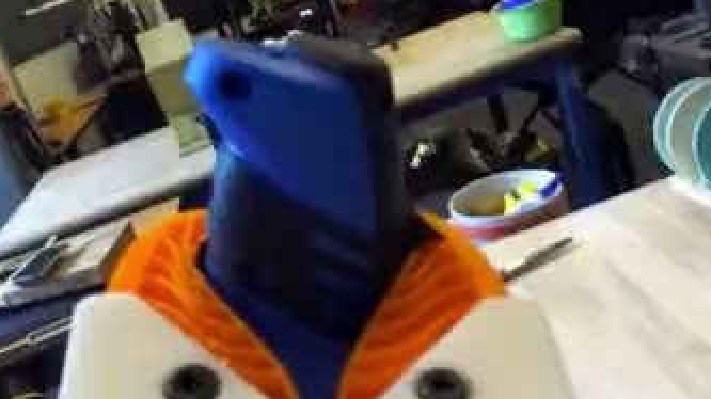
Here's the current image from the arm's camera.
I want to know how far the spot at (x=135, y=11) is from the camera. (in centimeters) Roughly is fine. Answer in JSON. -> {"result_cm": 439}
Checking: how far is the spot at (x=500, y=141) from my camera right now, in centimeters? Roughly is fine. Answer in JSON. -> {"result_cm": 264}
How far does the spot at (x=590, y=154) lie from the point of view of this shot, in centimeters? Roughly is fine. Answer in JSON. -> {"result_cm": 224}
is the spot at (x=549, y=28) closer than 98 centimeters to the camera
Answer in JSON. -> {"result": false}
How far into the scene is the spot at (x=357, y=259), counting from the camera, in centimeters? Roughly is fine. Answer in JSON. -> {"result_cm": 15}
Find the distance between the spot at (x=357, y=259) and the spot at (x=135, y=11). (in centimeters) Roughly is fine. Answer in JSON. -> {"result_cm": 456}
